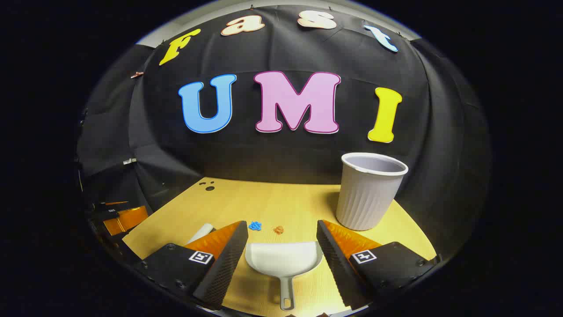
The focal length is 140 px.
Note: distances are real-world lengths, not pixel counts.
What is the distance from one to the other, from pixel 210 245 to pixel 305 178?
64.2cm

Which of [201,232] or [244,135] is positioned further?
[244,135]

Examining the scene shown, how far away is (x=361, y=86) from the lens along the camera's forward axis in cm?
48.1

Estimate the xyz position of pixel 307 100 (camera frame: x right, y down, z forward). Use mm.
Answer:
(104, -289, 528)

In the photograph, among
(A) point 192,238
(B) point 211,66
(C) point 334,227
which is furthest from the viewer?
(B) point 211,66

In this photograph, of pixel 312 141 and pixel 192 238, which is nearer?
pixel 192 238

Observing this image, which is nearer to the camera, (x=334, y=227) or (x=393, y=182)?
(x=334, y=227)

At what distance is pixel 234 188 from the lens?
0.646m

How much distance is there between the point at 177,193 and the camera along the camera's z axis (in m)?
0.584

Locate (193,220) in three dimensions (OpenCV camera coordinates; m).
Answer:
(-0.321, 0.240, 0.391)

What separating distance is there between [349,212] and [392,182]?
177 millimetres

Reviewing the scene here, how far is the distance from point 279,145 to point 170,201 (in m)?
0.591

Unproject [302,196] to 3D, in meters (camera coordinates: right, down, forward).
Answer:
(0.092, 0.178, 0.623)

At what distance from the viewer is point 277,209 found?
519 mm

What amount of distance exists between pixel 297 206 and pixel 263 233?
20.3 centimetres

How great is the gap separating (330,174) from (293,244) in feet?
1.481

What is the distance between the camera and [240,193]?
0.612m

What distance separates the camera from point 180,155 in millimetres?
620

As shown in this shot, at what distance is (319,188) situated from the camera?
0.697 metres

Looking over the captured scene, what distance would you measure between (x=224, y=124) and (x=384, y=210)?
72.3 cm

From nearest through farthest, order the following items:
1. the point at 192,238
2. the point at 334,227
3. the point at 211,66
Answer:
the point at 334,227
the point at 192,238
the point at 211,66

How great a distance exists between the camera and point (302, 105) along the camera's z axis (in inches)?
21.18

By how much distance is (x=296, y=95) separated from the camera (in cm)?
52.0
